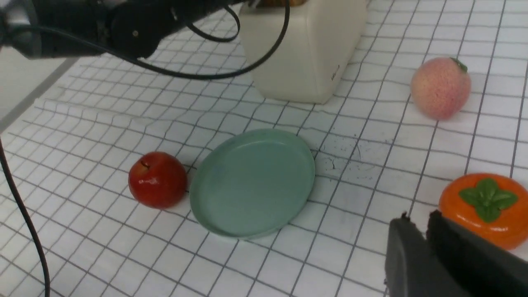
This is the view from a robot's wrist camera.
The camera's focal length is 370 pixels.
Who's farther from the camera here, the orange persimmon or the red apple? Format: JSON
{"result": "red apple"}
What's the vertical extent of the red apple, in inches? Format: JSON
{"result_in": 2.8}
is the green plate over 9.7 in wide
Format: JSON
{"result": false}
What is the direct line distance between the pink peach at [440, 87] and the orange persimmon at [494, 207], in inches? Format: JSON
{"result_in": 7.0}
